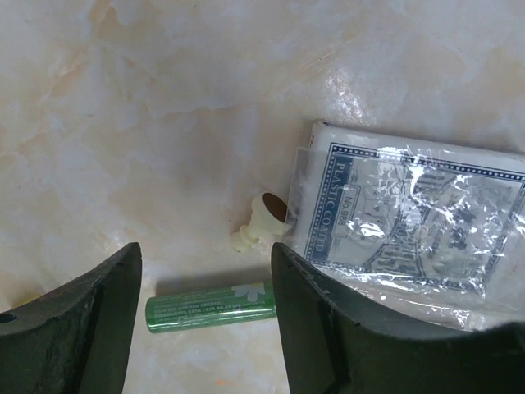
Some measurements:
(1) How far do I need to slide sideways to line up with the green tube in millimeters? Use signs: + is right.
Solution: 9
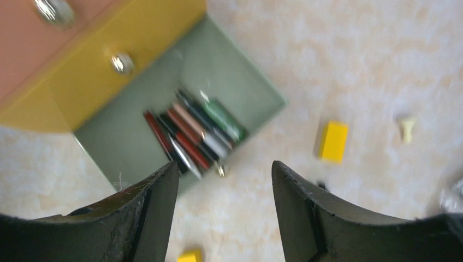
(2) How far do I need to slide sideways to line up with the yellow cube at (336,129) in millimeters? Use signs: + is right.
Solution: 138
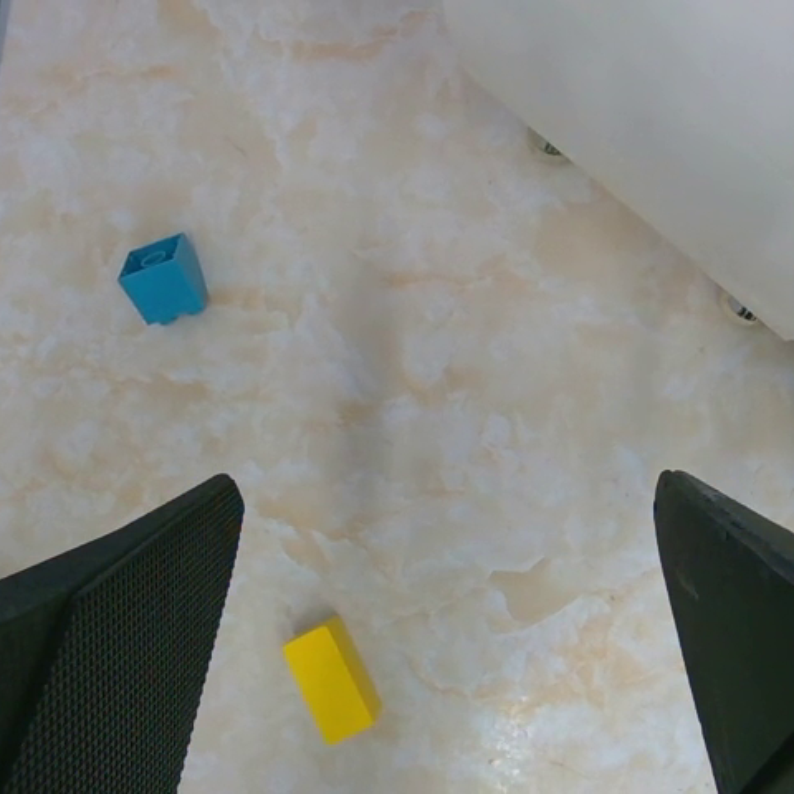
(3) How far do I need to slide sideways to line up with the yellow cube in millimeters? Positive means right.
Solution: -58
